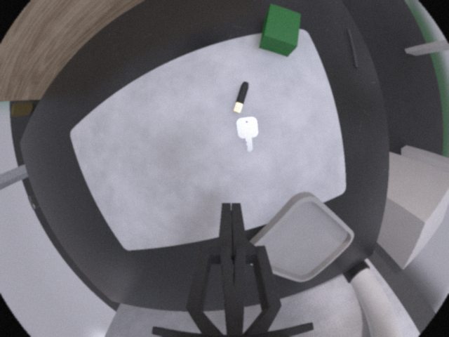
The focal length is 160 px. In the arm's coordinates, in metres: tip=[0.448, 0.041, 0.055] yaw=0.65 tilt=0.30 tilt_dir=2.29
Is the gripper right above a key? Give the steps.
Key: pixel (247, 130)
Spot straight below the gripper: (230, 181)
Error right in the picture: about 0.022 m
Error up in the picture: about 0.072 m
Picture right, in the arm's axes = (cos(yaw), sin(yaw)) = (cos(0.65), sin(0.65)) = (0.796, 0.605)
Picture up, in the arm's axes = (-sin(yaw), cos(yaw)) = (-0.605, 0.796)
Move = error right * picture right + error up * picture up = 0.022 * (0.796, 0.605) + 0.072 * (-0.605, 0.796) = (-0.026, 0.071) m
Target = tip + move = (0.448, 0.041) + (-0.026, 0.071) = (0.422, 0.112) m
Length of the move = sqrt((-0.026)^2 + 0.071^2) = 0.076 m
Lined up (within 0.02 m)? 0.076 >= 0.02, so no
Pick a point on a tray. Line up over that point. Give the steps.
Tray: pixel (303, 238)
Spot straight below the gripper: (230, 181)
Error right in the picture: about 0.141 m
Error up in the picture: about -0.114 m
Picture right, in the arm's axes = (cos(yaw), sin(yaw)) = (cos(0.65), sin(0.65)) = (0.796, 0.605)
Picture up, in the arm's axes = (-sin(yaw), cos(yaw)) = (-0.605, 0.796)
Move = error right * picture right + error up * picture up = 0.141 * (0.796, 0.605) + (-0.114) * (-0.605, 0.796) = (0.181, -0.005) m
Target = tip + move = (0.448, 0.041) + (0.181, -0.005) = (0.629, 0.036) m
Length of the move = sqrt(0.181^2 + (-0.005)^2) = 0.181 m
Lined up to begin with (within 0.02 m)? 0.181 >= 0.02, so no
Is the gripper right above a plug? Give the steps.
Plug: pixel (241, 96)
Spot straight below the gripper: (230, 181)
Error right in the picture: about 0.013 m
Error up in the picture: about 0.117 m
Picture right, in the arm's axes = (cos(yaw), sin(yaw)) = (cos(0.65), sin(0.65)) = (0.796, 0.605)
Picture up, in the arm's axes = (-sin(yaw), cos(yaw)) = (-0.605, 0.796)
Move = error right * picture right + error up * picture up = 0.013 * (0.796, 0.605) + 0.117 * (-0.605, 0.796) = (-0.060, 0.101) m
Target = tip + move = (0.448, 0.041) + (-0.060, 0.101) = (0.388, 0.142) m
Length of the move = sqrt((-0.060)^2 + 0.101^2) = 0.117 m
Lined up (within 0.02 m)? 0.117 >= 0.02, so no
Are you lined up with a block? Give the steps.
Block: pixel (280, 31)
Spot straight below the gripper: (230, 181)
Error right in the picture: about 0.059 m
Error up in the picture: about 0.205 m
Picture right, in the arm's axes = (cos(yaw), sin(yaw)) = (cos(0.65), sin(0.65)) = (0.796, 0.605)
Picture up, in the arm's axes = (-sin(yaw), cos(yaw)) = (-0.605, 0.796)
Move = error right * picture right + error up * picture up = 0.059 * (0.796, 0.605) + 0.205 * (-0.605, 0.796) = (-0.077, 0.199) m
Target = tip + move = (0.448, 0.041) + (-0.077, 0.199) = (0.371, 0.240) m
Length of the move = sqrt((-0.077)^2 + 0.199^2) = 0.213 m
Lined up (within 0.02 m)? 0.213 >= 0.02, so no
